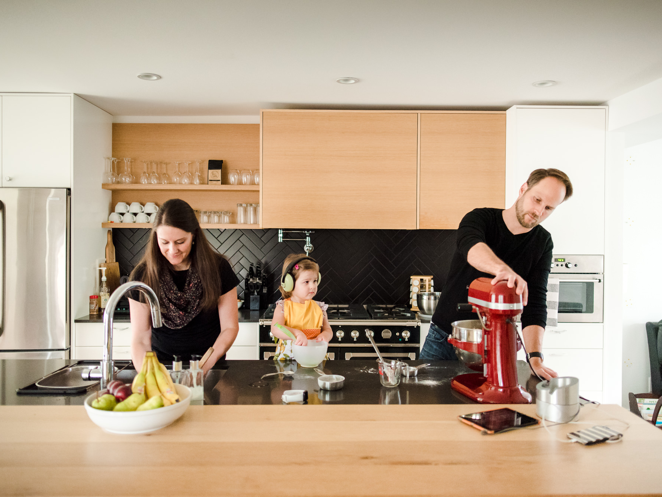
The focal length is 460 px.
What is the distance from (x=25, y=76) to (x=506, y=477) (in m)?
3.35

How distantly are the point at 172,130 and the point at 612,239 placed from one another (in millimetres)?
3501

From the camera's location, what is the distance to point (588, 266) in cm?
331

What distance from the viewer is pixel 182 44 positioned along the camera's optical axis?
2.37 m

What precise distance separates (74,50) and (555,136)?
3129 mm

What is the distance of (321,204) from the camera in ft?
11.4

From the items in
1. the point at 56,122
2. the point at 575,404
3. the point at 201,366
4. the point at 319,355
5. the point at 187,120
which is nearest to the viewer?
the point at 575,404

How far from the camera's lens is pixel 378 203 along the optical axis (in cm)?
347

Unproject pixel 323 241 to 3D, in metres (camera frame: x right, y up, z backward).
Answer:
(-0.06, 0.06, -3.89)

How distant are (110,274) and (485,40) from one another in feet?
10.2

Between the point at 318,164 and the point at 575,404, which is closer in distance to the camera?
the point at 575,404

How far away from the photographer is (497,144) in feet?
11.4

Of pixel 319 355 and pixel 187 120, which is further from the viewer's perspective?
pixel 187 120

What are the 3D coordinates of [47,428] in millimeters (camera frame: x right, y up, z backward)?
(-725, -459, -1172)

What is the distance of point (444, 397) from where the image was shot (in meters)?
1.48

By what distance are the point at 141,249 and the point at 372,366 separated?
270 cm

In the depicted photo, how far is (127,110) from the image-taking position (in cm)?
364

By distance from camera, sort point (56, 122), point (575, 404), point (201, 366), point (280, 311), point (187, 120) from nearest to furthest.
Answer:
point (575, 404), point (201, 366), point (280, 311), point (56, 122), point (187, 120)

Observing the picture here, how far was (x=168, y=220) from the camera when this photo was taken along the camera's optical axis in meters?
1.75

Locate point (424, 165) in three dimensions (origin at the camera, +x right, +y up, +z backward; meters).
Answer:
(0.70, 0.62, -3.46)

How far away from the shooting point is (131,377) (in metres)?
1.65

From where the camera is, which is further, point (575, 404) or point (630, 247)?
point (630, 247)

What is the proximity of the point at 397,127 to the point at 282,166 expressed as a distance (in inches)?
36.0
